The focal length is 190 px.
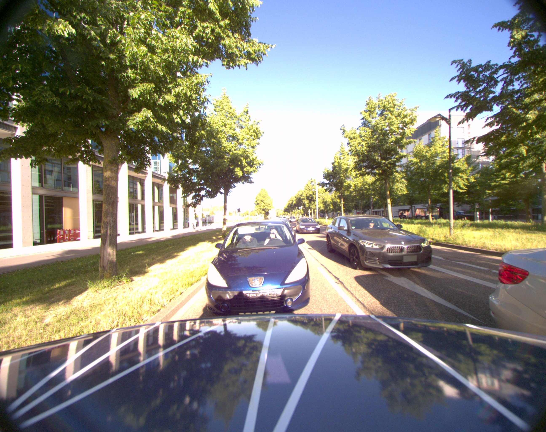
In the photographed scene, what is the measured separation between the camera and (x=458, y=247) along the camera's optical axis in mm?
7961

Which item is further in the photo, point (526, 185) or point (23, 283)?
point (526, 185)

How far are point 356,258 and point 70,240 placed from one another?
20.8 meters

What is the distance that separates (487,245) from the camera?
7.47 m

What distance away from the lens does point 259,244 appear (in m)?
5.67

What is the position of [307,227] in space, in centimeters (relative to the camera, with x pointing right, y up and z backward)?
(278, -79, -1599)

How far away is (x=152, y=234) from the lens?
21417 mm

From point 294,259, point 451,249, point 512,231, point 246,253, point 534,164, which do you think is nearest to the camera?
point 294,259

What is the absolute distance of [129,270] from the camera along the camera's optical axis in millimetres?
6406

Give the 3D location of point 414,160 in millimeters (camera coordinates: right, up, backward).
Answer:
(17617, 7237, -24114)

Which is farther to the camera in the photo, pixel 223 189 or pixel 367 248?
pixel 223 189

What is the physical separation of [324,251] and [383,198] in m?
30.6

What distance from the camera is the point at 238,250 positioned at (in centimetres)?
456

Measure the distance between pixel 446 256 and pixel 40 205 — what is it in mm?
25678

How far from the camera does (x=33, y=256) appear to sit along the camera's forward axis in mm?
9160

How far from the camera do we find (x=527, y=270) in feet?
6.28

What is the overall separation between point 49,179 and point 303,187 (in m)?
57.3

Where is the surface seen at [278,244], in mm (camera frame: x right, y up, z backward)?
(95, -624, -4489)

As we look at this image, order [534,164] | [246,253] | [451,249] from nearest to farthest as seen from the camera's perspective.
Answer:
[246,253]
[451,249]
[534,164]

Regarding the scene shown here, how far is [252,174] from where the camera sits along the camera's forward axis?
13.4m

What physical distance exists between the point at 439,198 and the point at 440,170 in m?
14.4

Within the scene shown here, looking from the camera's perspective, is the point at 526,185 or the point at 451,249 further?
the point at 526,185

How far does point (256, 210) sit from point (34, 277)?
48.5 meters
